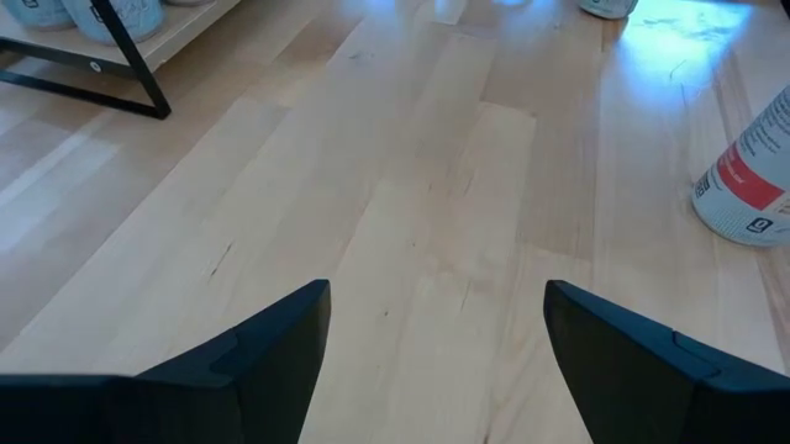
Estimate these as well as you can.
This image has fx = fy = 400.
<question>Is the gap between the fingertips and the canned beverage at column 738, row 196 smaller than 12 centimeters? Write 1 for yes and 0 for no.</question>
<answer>0</answer>
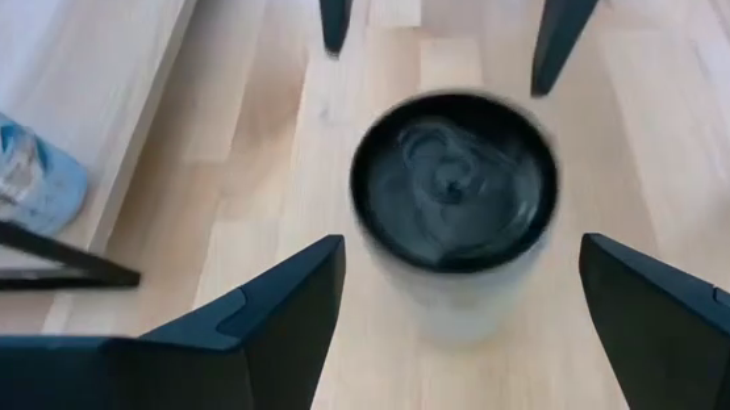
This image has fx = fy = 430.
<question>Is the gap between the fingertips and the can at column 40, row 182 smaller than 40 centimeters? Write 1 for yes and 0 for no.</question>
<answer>1</answer>
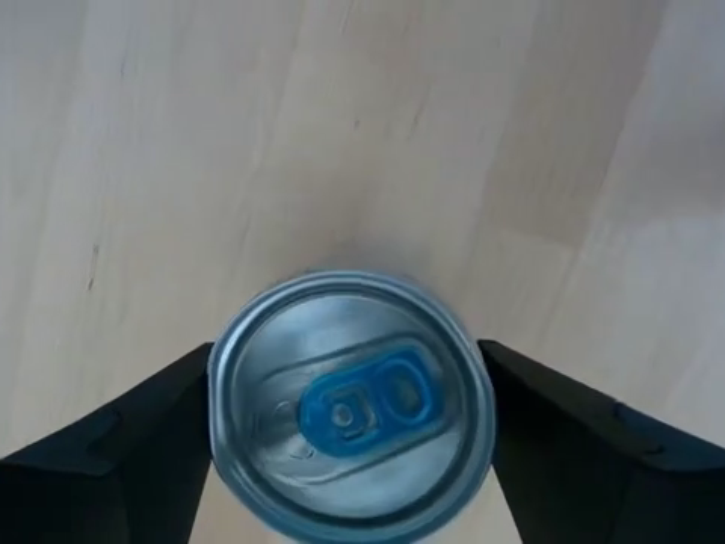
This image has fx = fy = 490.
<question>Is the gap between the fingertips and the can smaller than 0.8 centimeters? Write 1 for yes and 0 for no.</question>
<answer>0</answer>
